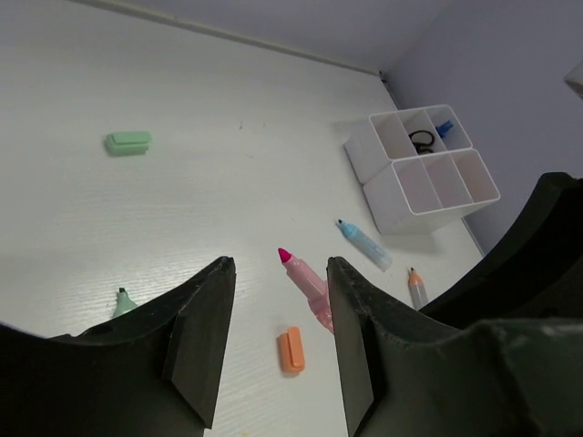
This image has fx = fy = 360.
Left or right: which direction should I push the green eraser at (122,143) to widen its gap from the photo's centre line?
left

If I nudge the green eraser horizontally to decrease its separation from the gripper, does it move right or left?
right

